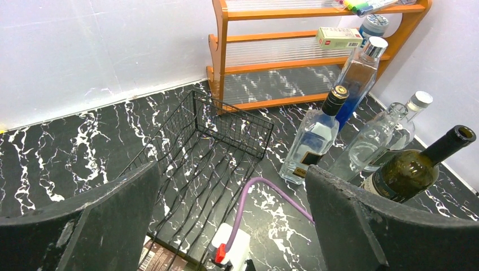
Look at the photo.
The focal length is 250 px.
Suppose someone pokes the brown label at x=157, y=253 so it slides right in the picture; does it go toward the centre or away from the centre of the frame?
toward the centre
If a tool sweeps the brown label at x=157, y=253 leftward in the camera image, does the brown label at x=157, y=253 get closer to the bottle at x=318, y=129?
no
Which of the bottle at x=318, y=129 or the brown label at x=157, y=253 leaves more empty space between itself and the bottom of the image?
the bottle
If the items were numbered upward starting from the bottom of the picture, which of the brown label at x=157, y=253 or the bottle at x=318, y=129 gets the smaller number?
the brown label
